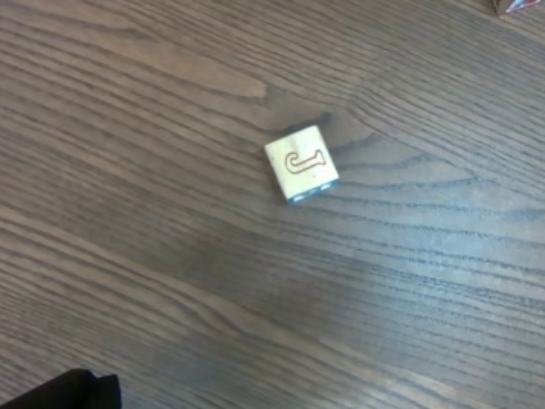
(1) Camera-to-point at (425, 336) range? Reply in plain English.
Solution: Estimated at 0.272 meters.
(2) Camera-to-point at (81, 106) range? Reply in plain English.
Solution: Estimated at 0.302 meters.
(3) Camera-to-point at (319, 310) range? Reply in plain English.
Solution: Estimated at 0.279 meters.
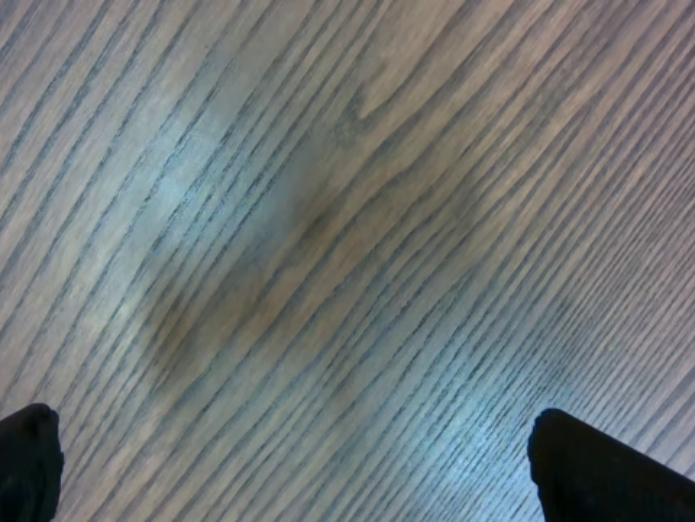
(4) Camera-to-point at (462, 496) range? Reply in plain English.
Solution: Estimated at 0.188 meters.
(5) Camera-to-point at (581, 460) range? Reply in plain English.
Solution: Estimated at 0.082 meters.
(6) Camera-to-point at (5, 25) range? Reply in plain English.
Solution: Estimated at 0.144 meters.
